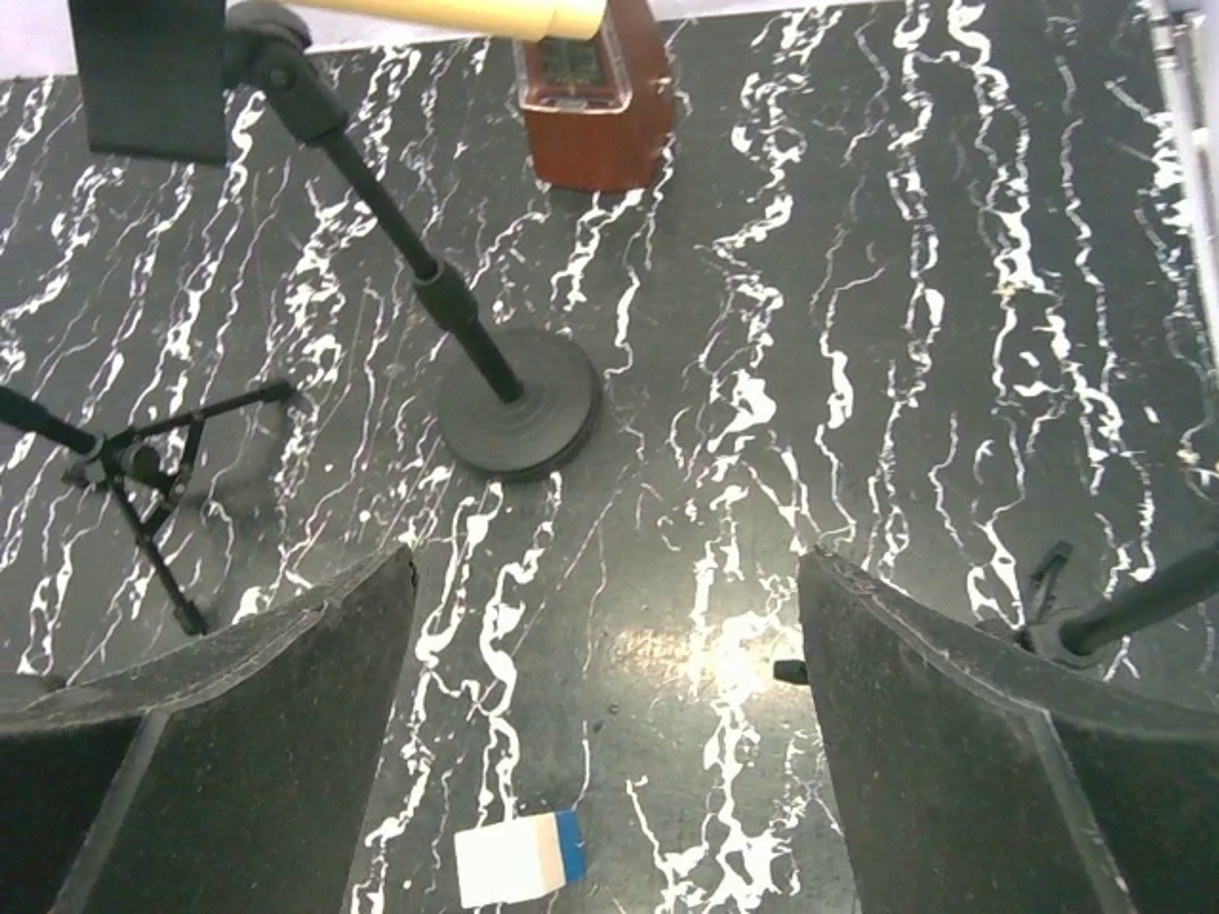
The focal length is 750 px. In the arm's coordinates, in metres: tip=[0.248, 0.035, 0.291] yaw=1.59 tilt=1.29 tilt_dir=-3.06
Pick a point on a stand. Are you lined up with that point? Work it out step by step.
Stand: at (111, 461)
Spot straight below the gripper: (714, 711)
Gap right in the image ≈ -0.348 m
Gap up in the image ≈ 0.141 m
Image right, in the arm's axes = (cos(yaw), sin(yaw)) = (cos(1.59), sin(1.59)) = (-0.019, 1.000)
Image up, in the arm's axes = (-sin(yaw), cos(yaw)) = (-1.000, -0.019)
Move = gap right · image right + gap up · image up = -0.348 · (-0.019, 1.000) + 0.141 · (-1.000, -0.019) = (-0.134, -0.351) m
Goal = tip + move = (0.248, 0.035) + (-0.134, -0.351) = (0.114, -0.316) m
Distance to move = √((-0.134)² + (-0.351)²) = 0.376 m
Lined up (within 0.02 m)? 0.376 ≥ 0.02, so no
